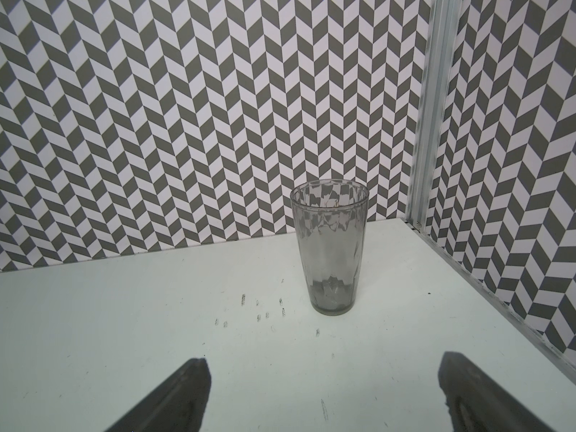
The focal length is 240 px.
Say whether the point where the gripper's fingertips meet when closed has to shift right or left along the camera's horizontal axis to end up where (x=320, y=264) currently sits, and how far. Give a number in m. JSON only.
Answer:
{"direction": "right", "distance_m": 0.026}

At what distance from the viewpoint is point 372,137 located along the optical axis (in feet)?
1.443

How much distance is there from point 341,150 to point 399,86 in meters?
0.137

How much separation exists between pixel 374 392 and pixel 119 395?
0.240 meters

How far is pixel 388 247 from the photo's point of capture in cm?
40.7

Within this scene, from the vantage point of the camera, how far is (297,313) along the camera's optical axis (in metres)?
0.298

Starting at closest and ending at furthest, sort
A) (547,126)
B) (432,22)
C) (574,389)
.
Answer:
(574,389) → (547,126) → (432,22)

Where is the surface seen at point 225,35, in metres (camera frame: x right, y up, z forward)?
(-0.087, 0.243, 0.369)

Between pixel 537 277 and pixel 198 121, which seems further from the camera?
pixel 198 121

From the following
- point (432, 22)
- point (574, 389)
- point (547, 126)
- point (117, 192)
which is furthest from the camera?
point (117, 192)

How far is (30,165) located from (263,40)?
1.338ft

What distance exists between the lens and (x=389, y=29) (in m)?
0.377

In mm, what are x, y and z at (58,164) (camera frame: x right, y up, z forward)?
(-362, 75, 424)

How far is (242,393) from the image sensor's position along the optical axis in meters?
0.222

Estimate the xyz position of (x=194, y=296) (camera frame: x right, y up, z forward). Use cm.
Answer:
(-13.0, -10.7, 35.0)

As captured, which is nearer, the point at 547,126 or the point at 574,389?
the point at 574,389

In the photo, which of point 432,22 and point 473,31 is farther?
point 432,22

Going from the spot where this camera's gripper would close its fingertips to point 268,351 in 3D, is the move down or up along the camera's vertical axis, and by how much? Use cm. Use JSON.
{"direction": "down", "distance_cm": 8.3}

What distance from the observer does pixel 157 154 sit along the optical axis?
42.6 cm

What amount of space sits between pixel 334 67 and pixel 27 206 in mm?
549

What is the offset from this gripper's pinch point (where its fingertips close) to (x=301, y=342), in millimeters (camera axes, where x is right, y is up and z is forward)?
(7, -77, 169)

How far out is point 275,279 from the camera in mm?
362

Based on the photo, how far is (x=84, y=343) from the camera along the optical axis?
0.299 meters

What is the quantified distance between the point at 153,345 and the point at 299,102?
38.1 cm

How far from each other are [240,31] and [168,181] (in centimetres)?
25.0

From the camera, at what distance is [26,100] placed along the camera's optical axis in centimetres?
38.9

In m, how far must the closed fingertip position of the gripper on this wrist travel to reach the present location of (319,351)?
0.177
